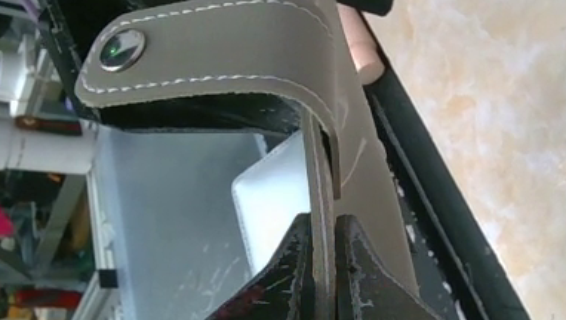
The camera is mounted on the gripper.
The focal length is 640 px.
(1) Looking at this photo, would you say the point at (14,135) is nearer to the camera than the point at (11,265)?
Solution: Yes.
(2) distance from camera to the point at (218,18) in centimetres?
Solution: 11.5
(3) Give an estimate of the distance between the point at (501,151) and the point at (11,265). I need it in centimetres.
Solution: 398.3
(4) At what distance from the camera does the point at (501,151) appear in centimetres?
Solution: 34.9
